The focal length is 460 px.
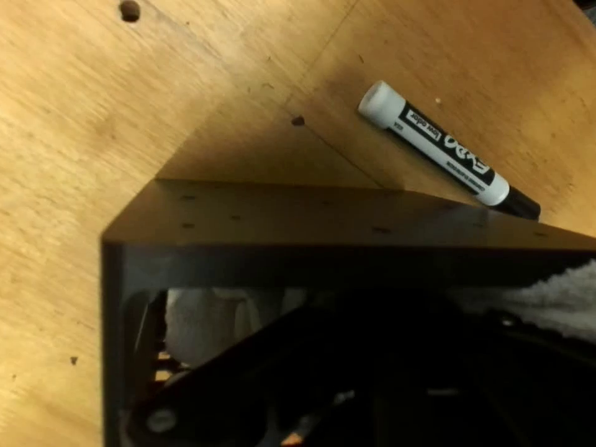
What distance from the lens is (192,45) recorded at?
211mm

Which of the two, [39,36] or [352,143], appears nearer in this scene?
[39,36]

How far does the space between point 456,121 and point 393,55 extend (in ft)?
0.164

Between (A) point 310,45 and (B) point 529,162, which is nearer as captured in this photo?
(A) point 310,45

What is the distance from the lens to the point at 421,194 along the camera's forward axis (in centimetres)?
24.2

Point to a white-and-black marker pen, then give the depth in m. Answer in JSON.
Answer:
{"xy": [449, 149], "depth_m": 0.232}

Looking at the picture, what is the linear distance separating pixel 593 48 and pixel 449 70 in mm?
88

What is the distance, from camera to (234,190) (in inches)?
7.49

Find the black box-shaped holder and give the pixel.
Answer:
(295, 218)

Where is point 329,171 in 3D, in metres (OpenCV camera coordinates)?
(0.016, -0.027, 0.237)

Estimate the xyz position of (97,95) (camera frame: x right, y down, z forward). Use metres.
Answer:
(-0.091, -0.058, 0.206)

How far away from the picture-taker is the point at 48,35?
0.198 meters

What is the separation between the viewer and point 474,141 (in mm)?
252

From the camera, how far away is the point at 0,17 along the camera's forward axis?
0.632 feet

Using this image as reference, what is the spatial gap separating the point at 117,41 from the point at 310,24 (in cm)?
8.9

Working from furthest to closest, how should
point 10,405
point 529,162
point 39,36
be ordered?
point 529,162
point 10,405
point 39,36

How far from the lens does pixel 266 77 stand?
0.221 m

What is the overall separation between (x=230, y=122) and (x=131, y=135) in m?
0.046

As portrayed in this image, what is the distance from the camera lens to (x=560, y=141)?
26.4cm
